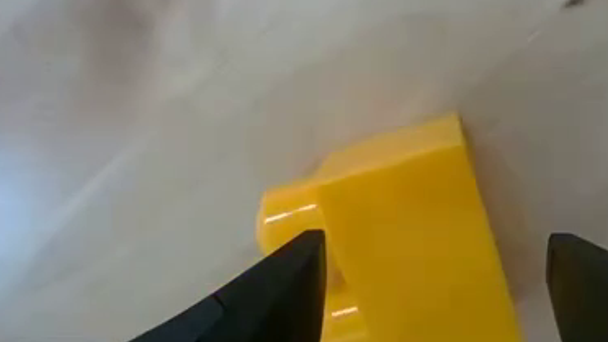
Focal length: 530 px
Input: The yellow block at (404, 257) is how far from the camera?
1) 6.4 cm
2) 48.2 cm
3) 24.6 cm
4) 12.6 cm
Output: 4
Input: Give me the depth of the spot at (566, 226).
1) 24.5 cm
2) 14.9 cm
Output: 2
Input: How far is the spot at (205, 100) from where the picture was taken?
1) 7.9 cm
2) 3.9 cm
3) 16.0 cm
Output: 3
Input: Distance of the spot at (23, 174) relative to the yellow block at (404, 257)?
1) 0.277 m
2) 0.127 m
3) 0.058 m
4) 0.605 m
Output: 2
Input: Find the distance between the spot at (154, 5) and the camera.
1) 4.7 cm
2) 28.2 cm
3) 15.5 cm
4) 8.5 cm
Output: 3
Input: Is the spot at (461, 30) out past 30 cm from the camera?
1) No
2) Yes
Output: 1
